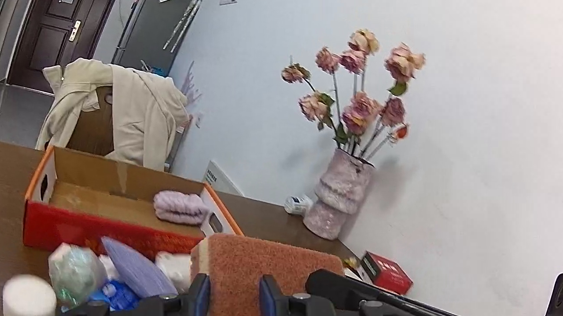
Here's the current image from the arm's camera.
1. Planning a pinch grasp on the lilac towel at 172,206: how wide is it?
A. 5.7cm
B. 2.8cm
A
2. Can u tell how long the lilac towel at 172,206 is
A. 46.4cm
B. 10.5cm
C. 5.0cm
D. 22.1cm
B
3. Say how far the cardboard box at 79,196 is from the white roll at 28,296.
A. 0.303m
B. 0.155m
A
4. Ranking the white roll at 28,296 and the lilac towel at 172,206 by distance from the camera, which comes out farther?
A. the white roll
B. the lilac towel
B
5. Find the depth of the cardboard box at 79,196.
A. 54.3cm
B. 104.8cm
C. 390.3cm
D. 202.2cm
A
